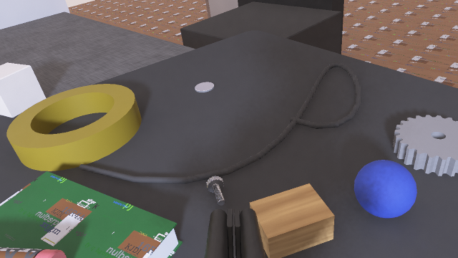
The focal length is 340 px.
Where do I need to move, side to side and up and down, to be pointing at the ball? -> 8.2 cm to the right; 1.4 cm up
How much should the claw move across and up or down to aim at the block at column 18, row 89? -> 23.7 cm to the left; 6.6 cm up
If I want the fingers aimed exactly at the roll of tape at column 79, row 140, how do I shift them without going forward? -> 12.3 cm to the left; 2.6 cm up
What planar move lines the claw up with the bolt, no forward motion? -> 1.1 cm to the left; 0.1 cm up
